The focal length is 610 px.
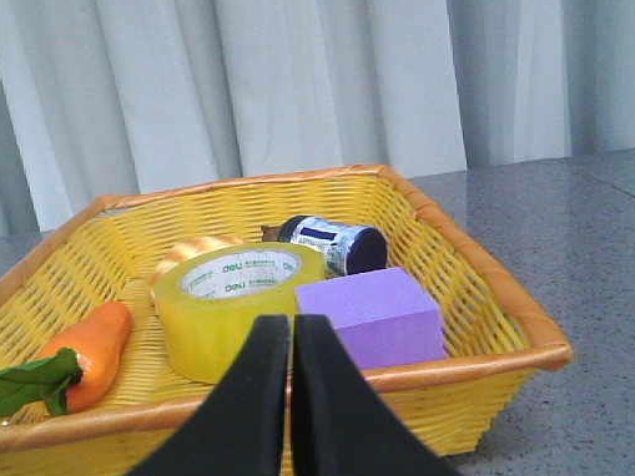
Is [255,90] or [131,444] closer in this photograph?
[131,444]

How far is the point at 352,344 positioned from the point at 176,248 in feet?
0.787

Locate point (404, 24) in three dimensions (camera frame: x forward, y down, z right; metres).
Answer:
(0.705, -0.247, 0.100)

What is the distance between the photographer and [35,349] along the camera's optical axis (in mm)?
371

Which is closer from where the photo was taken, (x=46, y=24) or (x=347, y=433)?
(x=347, y=433)

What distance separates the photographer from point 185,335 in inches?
14.31

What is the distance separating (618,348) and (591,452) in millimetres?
96

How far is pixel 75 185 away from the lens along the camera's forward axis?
756mm

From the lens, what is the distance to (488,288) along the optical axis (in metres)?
0.307

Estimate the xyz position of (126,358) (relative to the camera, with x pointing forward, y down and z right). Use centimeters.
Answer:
(41.0, 8.0, -12.7)

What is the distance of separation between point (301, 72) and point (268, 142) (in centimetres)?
9.2

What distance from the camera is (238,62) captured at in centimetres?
70.5

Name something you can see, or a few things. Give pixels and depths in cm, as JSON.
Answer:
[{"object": "lilac foam cuboid", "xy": [369, 313], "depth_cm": 29.7}]

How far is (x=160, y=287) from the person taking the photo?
39.7cm

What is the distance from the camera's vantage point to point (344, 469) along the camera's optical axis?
6.5 cm

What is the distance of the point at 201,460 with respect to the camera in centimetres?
6.9

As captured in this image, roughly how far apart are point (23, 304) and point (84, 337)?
48mm

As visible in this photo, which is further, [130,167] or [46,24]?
[130,167]
